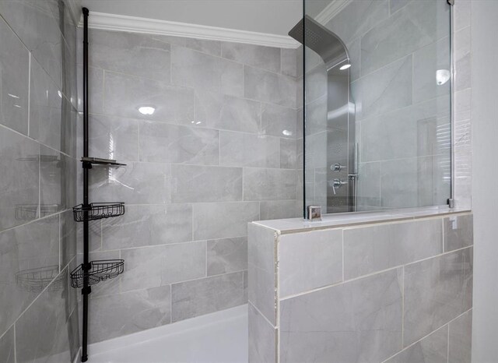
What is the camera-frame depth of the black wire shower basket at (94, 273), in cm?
126.4
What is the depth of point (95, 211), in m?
1.248
